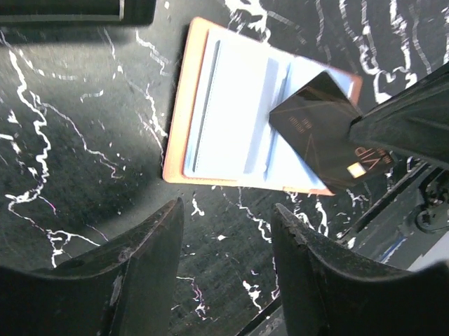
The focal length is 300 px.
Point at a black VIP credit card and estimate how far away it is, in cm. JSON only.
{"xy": [312, 119], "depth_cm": 21.4}
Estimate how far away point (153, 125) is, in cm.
19.2
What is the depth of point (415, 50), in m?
0.308
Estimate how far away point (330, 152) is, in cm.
22.2
